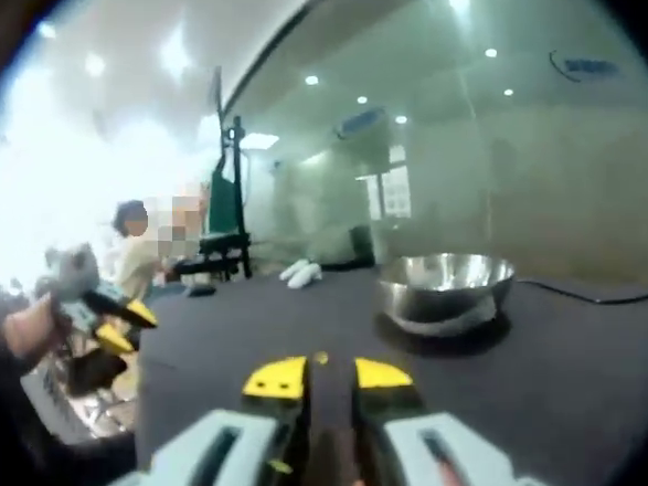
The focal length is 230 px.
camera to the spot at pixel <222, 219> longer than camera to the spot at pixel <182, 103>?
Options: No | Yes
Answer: No
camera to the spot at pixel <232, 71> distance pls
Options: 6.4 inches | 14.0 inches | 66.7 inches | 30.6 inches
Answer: 66.7 inches
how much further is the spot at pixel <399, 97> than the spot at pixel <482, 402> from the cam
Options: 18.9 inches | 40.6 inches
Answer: 18.9 inches
